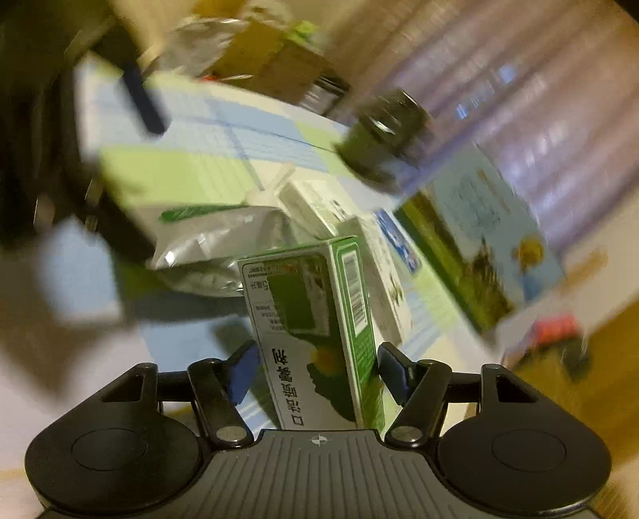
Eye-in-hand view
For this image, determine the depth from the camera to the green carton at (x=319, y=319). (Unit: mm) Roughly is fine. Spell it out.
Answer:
one hundred fourteen millimetres
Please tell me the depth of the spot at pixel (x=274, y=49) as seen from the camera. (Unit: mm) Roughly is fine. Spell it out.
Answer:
eight hundred fifty-nine millimetres
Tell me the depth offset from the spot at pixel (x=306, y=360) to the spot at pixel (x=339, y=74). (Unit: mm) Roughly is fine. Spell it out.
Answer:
one thousand three hundred fifty-one millimetres
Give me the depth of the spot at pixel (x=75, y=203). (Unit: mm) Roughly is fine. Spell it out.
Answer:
eighty-eight millimetres
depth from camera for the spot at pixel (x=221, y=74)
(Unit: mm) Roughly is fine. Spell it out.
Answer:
nine hundred forty-one millimetres
